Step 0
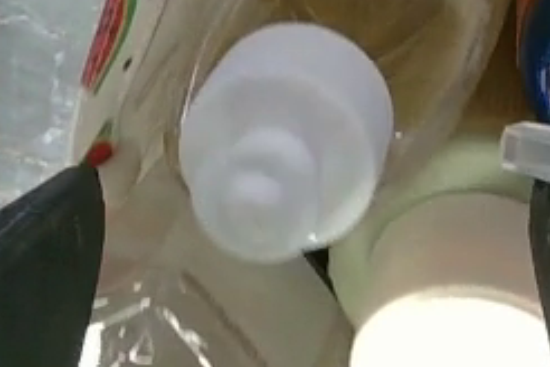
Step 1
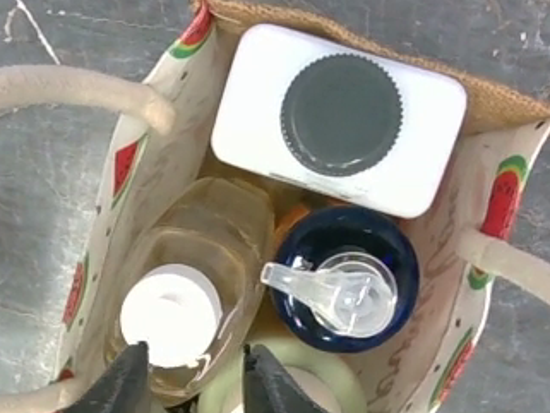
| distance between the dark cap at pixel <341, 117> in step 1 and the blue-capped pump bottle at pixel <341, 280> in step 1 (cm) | 4.9 |
